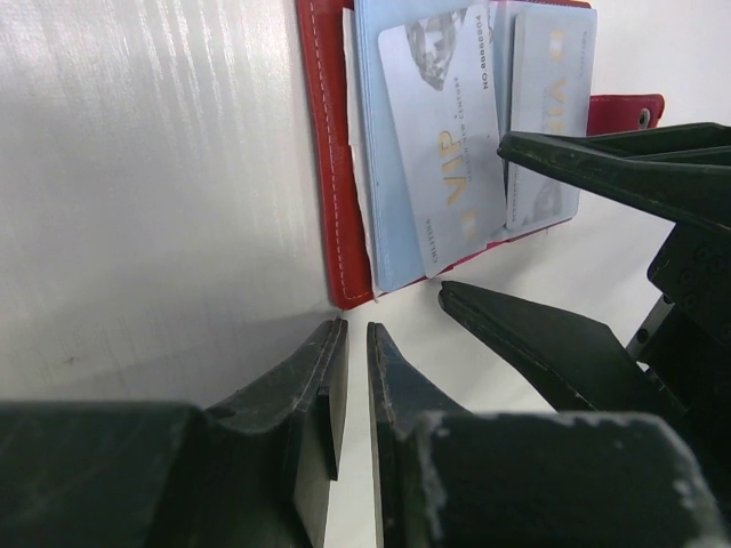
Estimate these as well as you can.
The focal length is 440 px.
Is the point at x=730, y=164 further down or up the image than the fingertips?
up
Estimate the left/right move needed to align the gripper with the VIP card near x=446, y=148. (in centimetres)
right 3.6
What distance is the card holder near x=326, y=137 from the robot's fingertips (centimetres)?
6.3
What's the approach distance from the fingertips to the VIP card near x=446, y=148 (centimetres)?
6.3
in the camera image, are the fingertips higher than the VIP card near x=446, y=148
no
